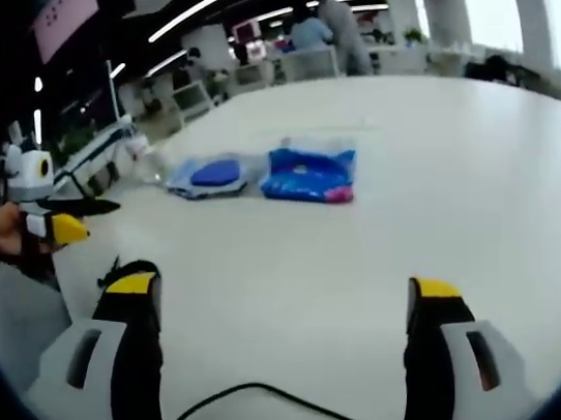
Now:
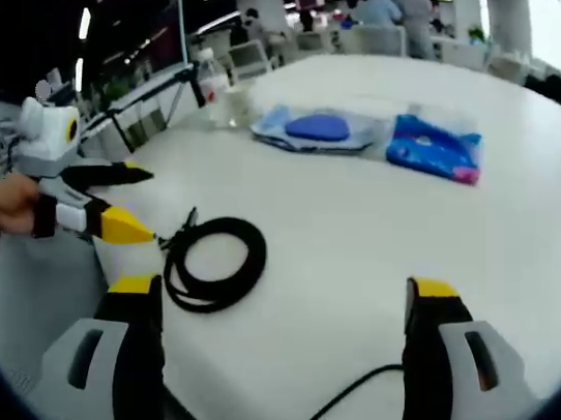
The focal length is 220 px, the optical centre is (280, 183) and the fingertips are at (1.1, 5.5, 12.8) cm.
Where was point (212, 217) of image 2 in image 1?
[131, 261]
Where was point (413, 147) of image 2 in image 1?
[288, 178]
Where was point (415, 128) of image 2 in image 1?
[289, 160]
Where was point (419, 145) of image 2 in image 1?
[295, 174]
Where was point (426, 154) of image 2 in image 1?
[299, 183]
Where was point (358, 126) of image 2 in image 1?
[247, 167]
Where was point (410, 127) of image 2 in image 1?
[284, 160]
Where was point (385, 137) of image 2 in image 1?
[262, 174]
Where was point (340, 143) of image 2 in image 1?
[226, 186]
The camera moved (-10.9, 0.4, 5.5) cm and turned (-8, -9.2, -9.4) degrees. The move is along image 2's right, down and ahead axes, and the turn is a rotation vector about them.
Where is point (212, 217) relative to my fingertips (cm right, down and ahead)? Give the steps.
Same point in image 1: (131, 261)
Lens distortion: too large to triangulate
Depth ≈ 25.0 cm
Right of the camera ≈ -8.0 cm
Down from the camera ≈ 4.1 cm
From the fingertips = (right, down, depth) − fingertips = (-8.0, 4.1, 25.0) − (1.1, 5.5, 12.8) = (-9.1, -1.4, 12.2) cm
Between the fingers? no
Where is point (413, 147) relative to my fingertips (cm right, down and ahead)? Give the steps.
Same point in image 1: (288, 178)
Lens distortion: too large to triangulate
Depth ≈ 24.5 cm
Right of the camera ≈ 17.3 cm
Down from the camera ≈ -4.7 cm
From the fingertips = (right, down, depth) − fingertips = (17.3, -4.7, 24.5) − (1.1, 5.5, 12.8) = (16.2, -10.2, 11.7) cm
Between the fingers? no
